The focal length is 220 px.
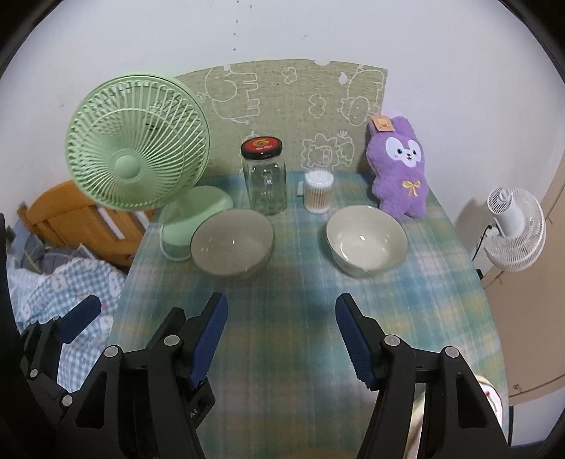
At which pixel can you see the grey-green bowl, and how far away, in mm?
(231, 242), 359 mm

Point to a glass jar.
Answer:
(263, 177)

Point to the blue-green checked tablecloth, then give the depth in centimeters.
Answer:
(283, 289), 33.3 centimeters

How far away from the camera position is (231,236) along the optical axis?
14.06 inches

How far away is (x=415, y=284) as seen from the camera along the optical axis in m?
0.32

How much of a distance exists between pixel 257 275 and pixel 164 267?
18.4cm

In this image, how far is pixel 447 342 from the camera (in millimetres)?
245

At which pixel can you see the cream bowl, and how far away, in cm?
(365, 240), 34.6 cm

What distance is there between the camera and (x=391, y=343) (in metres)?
0.07

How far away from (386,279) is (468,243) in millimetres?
820

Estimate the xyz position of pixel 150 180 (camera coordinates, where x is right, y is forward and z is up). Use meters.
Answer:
(-0.170, 0.239, 0.081)

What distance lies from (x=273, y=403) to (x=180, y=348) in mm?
231

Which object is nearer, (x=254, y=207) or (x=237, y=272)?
(x=237, y=272)

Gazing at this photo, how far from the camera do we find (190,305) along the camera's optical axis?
320 millimetres

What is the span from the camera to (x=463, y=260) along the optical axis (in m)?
0.34

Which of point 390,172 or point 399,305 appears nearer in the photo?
point 399,305

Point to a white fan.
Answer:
(511, 225)

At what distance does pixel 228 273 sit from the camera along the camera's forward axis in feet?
0.90

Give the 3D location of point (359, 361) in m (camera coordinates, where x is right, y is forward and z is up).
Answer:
(0.031, 0.074, -0.048)

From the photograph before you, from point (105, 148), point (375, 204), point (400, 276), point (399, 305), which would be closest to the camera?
point (105, 148)

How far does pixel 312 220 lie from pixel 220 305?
13.46 inches

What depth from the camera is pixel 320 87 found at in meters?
0.35

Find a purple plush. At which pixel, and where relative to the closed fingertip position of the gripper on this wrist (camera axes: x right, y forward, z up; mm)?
[400,165], offset (235, 236, 187)
